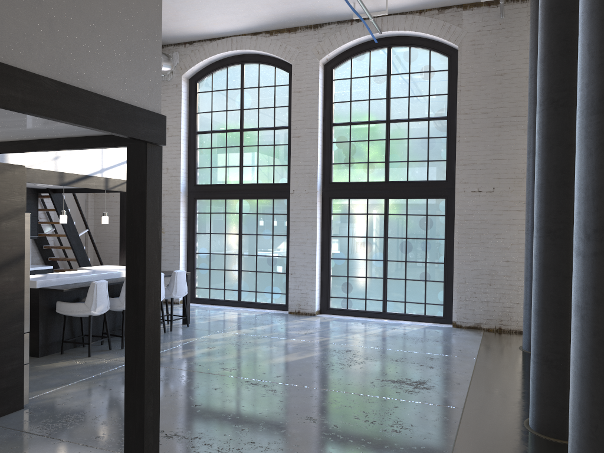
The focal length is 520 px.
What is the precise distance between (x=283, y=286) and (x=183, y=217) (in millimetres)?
2603

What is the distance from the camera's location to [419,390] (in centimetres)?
541

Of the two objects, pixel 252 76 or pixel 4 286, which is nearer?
pixel 4 286

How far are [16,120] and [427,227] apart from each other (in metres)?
7.37

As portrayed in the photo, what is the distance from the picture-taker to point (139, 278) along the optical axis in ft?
10.8

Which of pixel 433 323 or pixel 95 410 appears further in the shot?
pixel 433 323

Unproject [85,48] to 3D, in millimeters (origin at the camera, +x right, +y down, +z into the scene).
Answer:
(-1156, -997, 2796)

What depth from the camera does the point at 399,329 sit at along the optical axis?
8.60 metres

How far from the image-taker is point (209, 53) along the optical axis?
10560 millimetres

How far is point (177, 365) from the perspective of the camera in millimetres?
6225

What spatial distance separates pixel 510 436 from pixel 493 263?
15.5 feet

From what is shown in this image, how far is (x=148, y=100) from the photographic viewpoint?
328 centimetres

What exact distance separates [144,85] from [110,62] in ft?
1.00

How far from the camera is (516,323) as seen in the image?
8.48m

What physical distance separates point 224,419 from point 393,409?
5.09 ft

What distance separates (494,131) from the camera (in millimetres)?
8572

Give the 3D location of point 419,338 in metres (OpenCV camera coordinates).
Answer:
(1.78, 1.58, 7.90)

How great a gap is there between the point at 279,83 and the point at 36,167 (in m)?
5.00

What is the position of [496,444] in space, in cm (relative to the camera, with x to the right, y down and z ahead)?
(153, 164, 409)

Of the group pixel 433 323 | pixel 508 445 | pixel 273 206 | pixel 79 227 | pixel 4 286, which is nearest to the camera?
pixel 508 445

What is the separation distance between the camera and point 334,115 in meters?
9.92

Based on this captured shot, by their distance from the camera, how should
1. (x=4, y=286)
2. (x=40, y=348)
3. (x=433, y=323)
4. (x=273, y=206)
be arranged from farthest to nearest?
(x=273, y=206) → (x=433, y=323) → (x=40, y=348) → (x=4, y=286)

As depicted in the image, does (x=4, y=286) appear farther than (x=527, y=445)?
Yes
